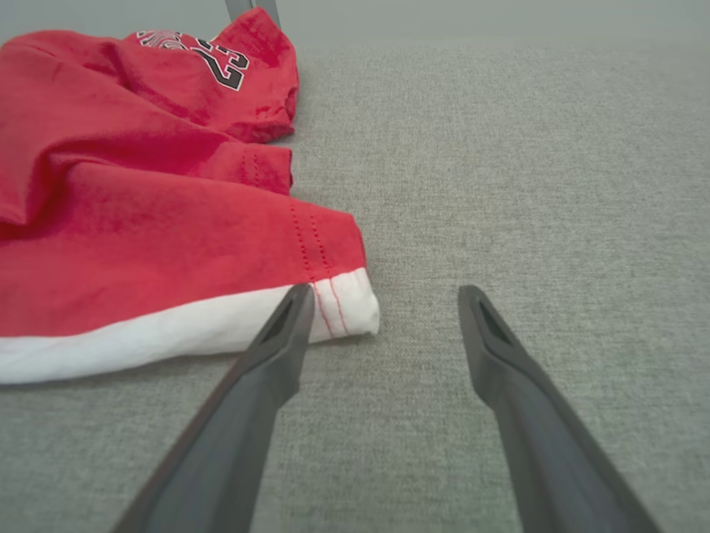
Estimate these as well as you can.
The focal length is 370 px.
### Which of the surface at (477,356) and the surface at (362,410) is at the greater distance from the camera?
The surface at (362,410).

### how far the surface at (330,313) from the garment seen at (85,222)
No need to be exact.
11 cm.

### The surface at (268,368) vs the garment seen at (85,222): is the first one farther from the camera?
No.

